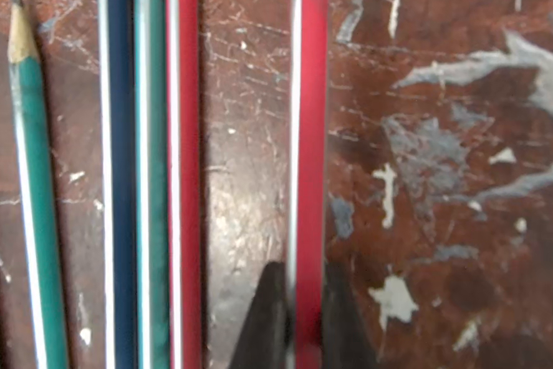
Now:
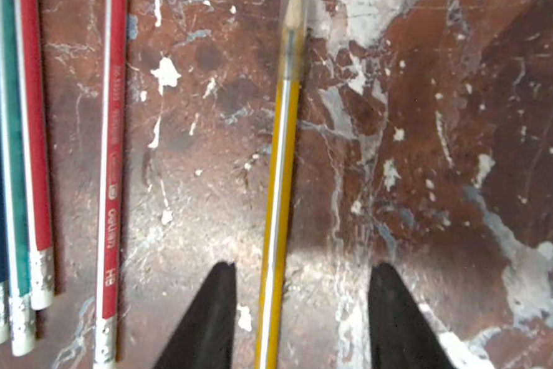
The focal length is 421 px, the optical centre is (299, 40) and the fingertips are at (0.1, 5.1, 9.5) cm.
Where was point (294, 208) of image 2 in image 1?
out of view
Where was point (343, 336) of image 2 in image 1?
out of view
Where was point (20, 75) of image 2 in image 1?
[172, 265]
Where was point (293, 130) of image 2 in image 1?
out of view
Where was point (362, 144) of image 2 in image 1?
out of view
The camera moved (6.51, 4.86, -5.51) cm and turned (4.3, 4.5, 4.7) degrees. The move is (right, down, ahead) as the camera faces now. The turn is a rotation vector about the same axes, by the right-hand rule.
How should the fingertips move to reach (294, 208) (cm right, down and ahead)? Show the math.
Match in image 1: out of view, so can't triangulate
Estimated depth ≈ 14.0 cm
Right of the camera ≈ -0.2 cm
Down from the camera ≈ 5.2 cm
Offset = (right, down, depth) - fingertips = (-0.2, 5.2, 14.0) - (0.1, 5.1, 9.5) = (-0.3, 0.1, 4.5) cm
Between the fingers? no
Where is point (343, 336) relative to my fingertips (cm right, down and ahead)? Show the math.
Match in image 1: out of view, so can't triangulate
Estimated depth ≈ 13.8 cm
Right of the camera ≈ 1.4 cm
Down from the camera ≈ 9.0 cm
Offset = (right, down, depth) - fingertips = (1.4, 9.0, 13.8) - (0.1, 5.1, 9.5) = (1.3, 3.9, 4.3) cm
Between the fingers? no
